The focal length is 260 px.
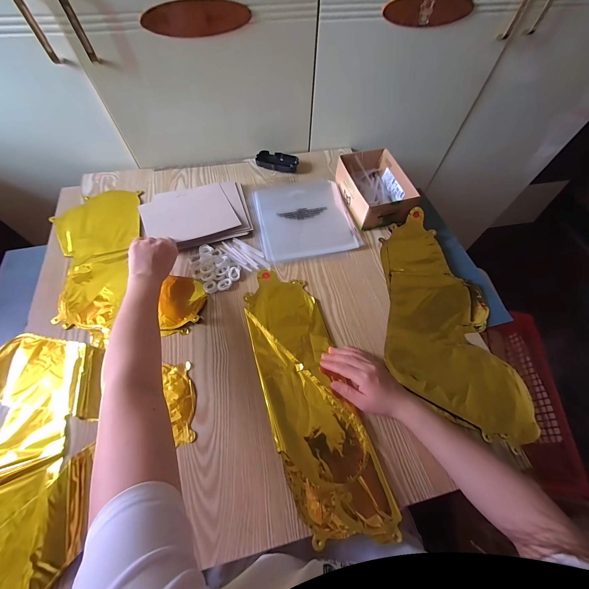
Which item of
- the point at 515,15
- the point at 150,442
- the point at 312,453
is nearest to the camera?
the point at 150,442

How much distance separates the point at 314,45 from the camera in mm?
553

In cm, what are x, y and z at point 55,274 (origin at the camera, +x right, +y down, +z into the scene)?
(-48.3, -4.0, 52.2)

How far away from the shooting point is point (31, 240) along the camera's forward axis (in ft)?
2.823

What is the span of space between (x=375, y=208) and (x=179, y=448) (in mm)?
562

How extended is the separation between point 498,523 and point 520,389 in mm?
208

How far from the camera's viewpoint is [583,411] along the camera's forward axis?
1078 millimetres

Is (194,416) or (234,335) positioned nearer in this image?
(194,416)

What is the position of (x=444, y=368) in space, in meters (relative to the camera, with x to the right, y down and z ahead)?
(0.260, 0.128, 0.447)

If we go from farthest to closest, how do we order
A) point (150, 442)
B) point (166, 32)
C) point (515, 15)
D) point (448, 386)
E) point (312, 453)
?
point (515, 15), point (166, 32), point (448, 386), point (312, 453), point (150, 442)

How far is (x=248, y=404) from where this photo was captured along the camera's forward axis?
411mm

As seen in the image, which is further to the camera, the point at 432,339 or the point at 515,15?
the point at 515,15

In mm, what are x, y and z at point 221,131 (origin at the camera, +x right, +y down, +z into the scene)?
(-186, -416, 658)

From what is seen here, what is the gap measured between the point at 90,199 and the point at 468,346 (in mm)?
882

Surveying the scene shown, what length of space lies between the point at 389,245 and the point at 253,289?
12.55 inches

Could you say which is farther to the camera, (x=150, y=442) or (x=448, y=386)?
(x=448, y=386)

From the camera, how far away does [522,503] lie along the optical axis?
0.326 meters

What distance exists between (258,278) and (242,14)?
492 millimetres

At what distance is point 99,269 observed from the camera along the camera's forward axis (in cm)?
53.0

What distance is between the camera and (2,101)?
0.626 meters

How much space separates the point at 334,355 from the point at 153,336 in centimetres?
27.6

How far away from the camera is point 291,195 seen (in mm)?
635

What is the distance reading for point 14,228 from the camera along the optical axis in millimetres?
815
